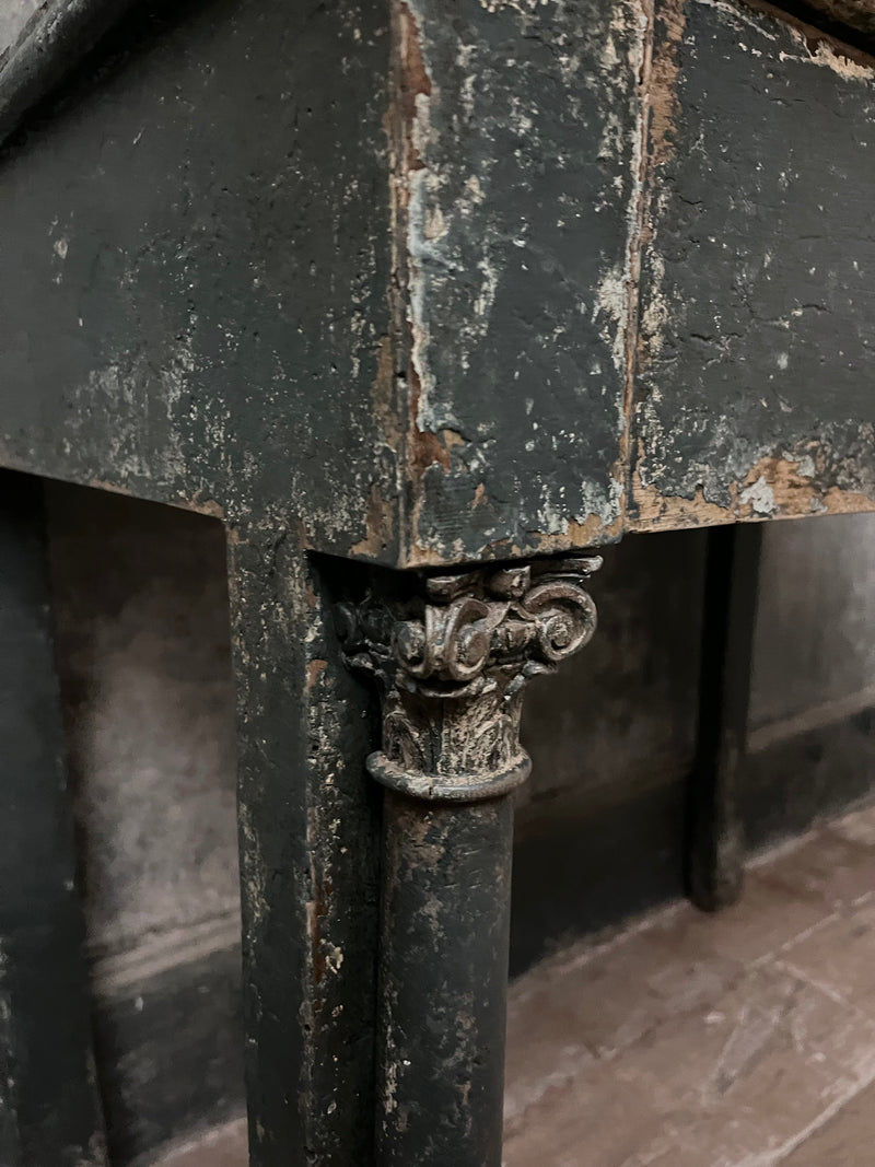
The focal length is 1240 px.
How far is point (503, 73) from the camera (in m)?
0.437
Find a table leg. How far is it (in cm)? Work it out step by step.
Pixel: (721, 716)
Edge pixels: (711, 909), (735, 527)
Size in pixels = sqrt((735 - 711)**2 + (909 - 527)**2) = 383 px
Physical size ~ 36.8 cm
Distance = focal length * physical size / size in pixels = 1240 * 36.8 / 383 = 119.1 cm
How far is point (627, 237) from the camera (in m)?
0.465
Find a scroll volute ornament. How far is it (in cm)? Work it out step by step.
Pixel: (466, 667)
Edge pixels: (380, 780), (580, 556)
Size in pixels = sqrt((580 - 380)**2 + (780 - 556)**2) = 300 px
Physical size ~ 11.9 cm
Distance = focal length * physical size / size in pixels = 1240 * 11.9 / 300 = 49.2 cm
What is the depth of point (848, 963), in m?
1.130
